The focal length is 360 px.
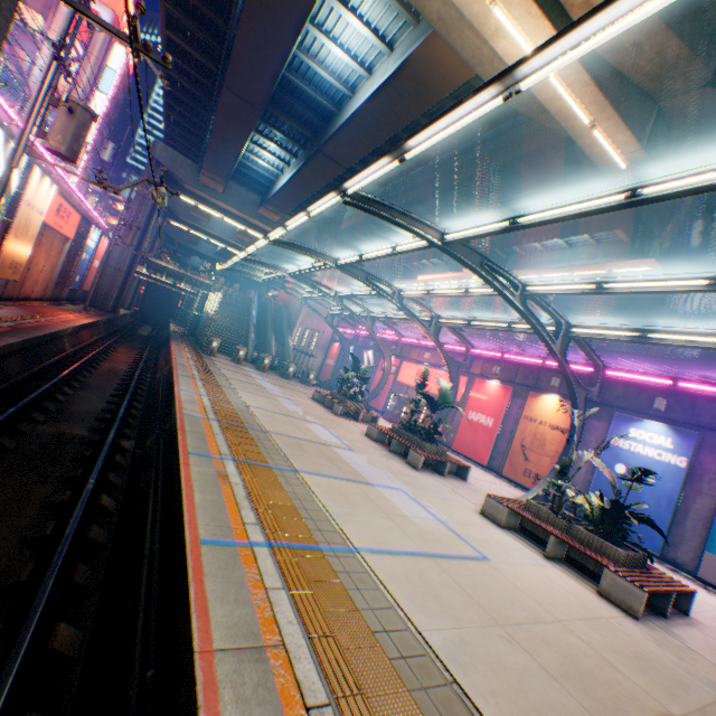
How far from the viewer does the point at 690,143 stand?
1193 cm

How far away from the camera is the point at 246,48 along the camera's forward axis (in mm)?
15203

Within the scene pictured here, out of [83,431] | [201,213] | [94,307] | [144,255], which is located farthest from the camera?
[201,213]

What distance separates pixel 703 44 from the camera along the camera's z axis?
381 inches

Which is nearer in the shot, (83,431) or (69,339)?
(83,431)

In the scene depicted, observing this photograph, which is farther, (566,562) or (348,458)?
(348,458)

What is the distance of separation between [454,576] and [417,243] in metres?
8.66

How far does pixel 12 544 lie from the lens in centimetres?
499

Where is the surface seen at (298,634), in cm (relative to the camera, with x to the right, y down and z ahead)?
(-60, 276, 356)

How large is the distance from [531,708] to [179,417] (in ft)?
28.2

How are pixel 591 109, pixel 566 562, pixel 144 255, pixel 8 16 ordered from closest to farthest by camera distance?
pixel 8 16
pixel 566 562
pixel 591 109
pixel 144 255

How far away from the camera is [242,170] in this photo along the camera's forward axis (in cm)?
3011

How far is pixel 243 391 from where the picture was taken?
637 inches

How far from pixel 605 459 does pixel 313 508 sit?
513 inches

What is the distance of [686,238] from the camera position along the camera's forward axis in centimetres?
1483

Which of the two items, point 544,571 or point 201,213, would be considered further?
point 201,213

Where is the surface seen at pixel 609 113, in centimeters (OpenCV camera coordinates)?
(749, -729, 1068)

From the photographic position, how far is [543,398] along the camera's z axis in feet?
55.9

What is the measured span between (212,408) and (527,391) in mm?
14771

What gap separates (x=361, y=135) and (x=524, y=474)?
18356mm

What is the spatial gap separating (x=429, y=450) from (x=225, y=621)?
1124 cm

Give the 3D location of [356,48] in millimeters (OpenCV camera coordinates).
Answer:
(-71, -13028, 15078)

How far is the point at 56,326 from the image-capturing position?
51.5 ft
